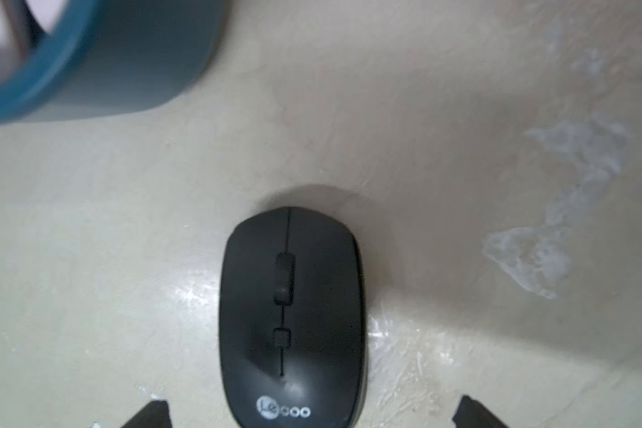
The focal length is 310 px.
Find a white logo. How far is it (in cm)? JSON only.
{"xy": [268, 408], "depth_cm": 11.7}
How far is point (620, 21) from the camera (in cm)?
9.6
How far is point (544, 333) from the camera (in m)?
0.121
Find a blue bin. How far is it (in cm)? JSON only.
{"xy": [83, 79], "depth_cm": 7.5}
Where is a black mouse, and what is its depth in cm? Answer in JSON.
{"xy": [290, 306], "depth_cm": 11.1}
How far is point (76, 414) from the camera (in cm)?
18.4
